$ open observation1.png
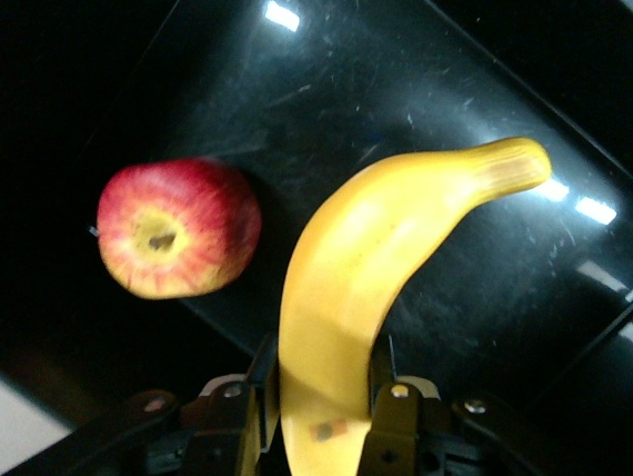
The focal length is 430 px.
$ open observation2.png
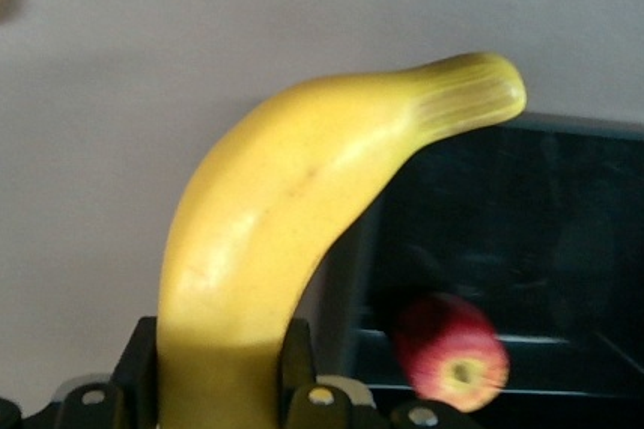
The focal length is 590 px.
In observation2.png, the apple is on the right.
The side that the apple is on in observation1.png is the left.
